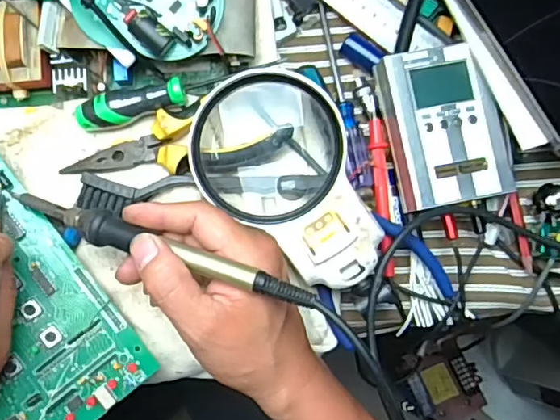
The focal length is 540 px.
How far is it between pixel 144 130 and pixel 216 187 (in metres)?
0.075

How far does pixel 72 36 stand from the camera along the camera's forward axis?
1.167ft

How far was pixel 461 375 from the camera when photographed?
3.020ft

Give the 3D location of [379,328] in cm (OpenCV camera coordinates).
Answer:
(6.9, 8.5, 39.8)

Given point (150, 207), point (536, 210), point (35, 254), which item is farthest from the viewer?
point (536, 210)

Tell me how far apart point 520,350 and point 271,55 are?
77.3 centimetres

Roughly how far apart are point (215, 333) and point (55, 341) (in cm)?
11.9

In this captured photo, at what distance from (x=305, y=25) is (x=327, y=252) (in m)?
0.179

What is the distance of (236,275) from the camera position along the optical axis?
28.6 cm

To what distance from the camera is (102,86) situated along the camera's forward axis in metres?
0.377

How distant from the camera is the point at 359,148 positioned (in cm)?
39.0

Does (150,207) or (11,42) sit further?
(11,42)

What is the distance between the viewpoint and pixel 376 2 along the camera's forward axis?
0.405 meters

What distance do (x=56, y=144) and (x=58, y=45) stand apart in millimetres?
70

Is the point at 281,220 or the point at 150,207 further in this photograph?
the point at 281,220

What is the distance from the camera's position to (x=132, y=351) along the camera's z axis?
346 mm

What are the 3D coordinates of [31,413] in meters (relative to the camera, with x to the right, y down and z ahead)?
(-0.155, 0.127, 0.319)

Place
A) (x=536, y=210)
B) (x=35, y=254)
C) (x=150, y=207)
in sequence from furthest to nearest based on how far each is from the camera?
(x=536, y=210) > (x=35, y=254) > (x=150, y=207)

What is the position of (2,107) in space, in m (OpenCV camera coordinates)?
(-0.207, -0.076, 0.384)

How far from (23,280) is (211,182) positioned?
0.138m

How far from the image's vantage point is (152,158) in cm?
37.3

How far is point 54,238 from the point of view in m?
0.347

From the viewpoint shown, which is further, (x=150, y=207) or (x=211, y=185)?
(x=211, y=185)
